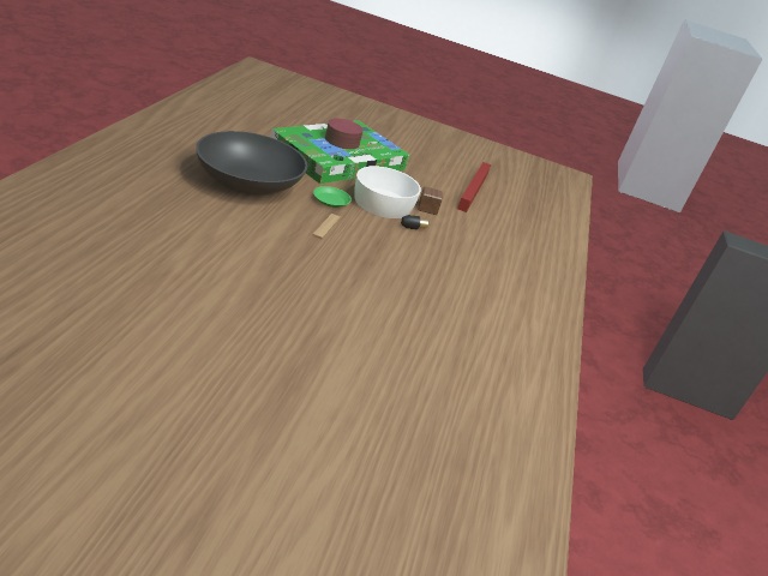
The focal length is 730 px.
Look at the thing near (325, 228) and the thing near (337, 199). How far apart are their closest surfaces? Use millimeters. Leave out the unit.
16
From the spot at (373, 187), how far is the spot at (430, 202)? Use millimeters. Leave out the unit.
86
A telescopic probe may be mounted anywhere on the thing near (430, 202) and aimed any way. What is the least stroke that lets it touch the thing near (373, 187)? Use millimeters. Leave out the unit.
6
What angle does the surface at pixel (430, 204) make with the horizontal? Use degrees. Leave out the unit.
90
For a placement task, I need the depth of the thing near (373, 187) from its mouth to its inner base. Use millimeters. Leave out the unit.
31
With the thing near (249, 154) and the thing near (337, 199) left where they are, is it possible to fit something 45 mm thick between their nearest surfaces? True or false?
False.
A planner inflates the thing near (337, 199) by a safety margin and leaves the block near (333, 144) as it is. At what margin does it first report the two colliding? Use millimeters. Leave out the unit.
21
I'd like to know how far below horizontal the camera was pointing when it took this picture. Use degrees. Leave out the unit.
32
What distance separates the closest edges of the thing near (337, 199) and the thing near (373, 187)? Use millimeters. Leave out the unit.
9
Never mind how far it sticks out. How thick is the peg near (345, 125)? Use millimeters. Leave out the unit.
52
